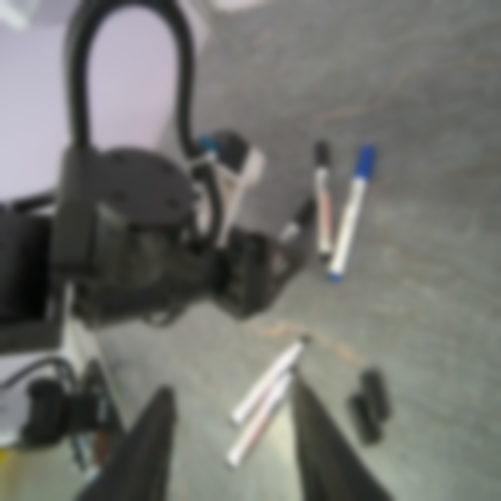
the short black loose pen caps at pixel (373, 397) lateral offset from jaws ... right: 11.9 cm
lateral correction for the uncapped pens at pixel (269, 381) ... right
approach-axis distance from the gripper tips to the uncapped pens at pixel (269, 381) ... 14.2 cm
